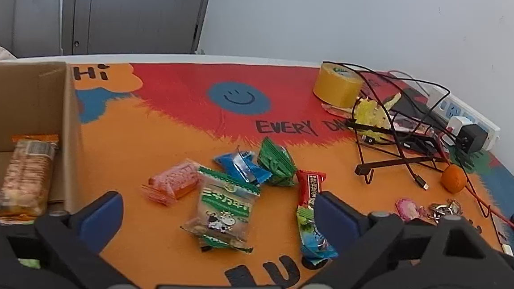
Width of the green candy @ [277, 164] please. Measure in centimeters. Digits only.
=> 3.0
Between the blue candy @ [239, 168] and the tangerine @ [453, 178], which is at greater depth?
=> tangerine
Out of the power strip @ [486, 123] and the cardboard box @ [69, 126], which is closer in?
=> cardboard box
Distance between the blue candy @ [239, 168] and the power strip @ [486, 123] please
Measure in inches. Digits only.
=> 20.7
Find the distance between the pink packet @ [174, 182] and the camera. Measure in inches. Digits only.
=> 11.3
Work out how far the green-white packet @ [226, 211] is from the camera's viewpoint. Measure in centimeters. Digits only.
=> 27.2
